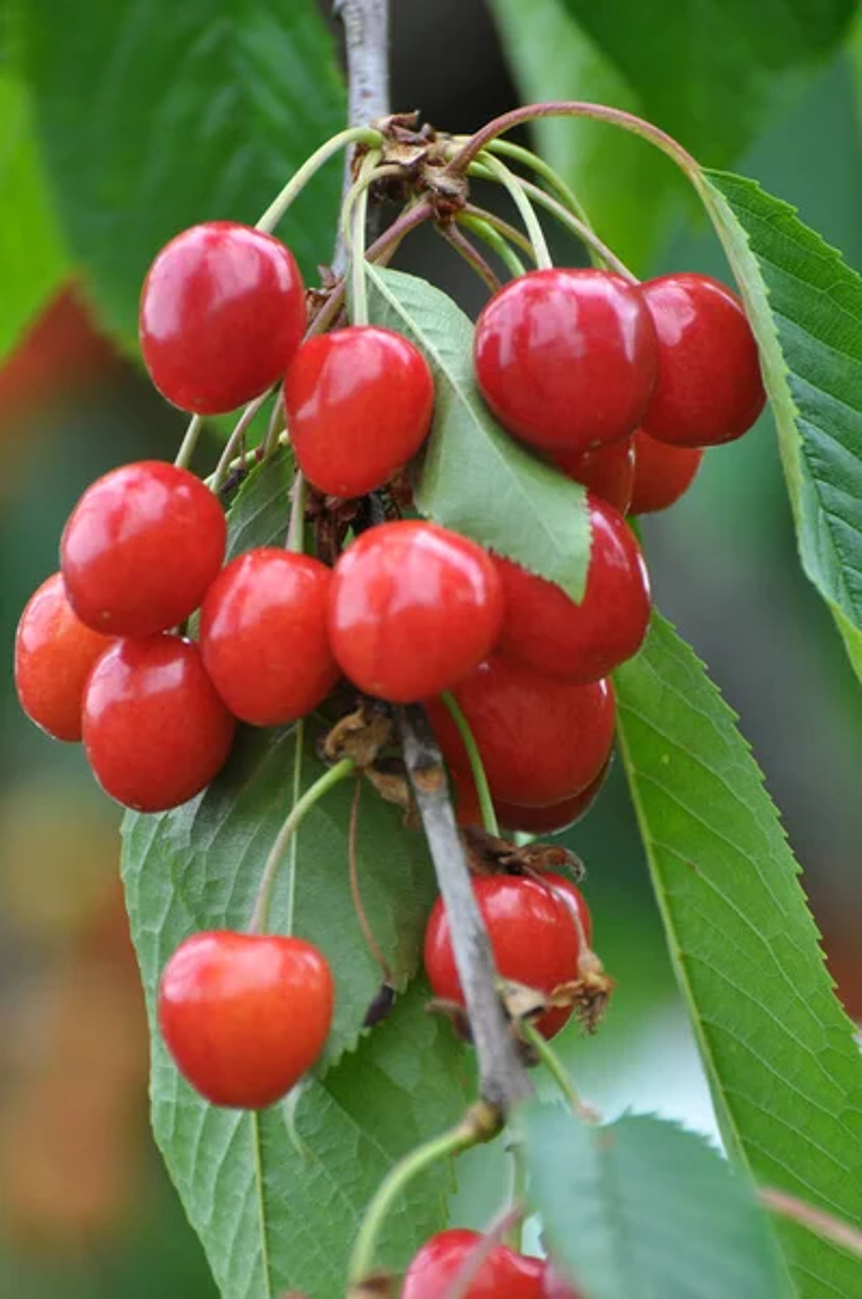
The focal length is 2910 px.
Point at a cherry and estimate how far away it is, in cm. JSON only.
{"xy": [588, 620], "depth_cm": 35.3}
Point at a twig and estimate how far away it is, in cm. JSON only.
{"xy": [464, 916], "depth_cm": 33.6}
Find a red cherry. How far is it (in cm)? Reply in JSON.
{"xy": [219, 317], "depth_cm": 36.2}
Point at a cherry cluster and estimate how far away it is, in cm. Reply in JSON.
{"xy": [380, 602], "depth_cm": 33.7}
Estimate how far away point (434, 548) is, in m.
0.34
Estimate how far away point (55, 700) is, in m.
0.39
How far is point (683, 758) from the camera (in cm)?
41.8
